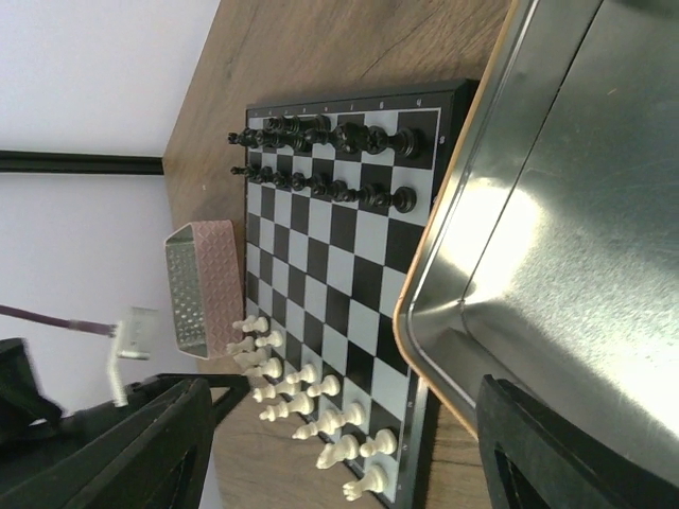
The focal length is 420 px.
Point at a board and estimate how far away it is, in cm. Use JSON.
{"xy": [329, 262], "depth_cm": 31.9}
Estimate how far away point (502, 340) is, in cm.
21.3
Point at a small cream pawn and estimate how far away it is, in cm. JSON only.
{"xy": [385, 442], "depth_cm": 27.2}
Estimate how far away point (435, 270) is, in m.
0.198
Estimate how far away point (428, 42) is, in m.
0.241
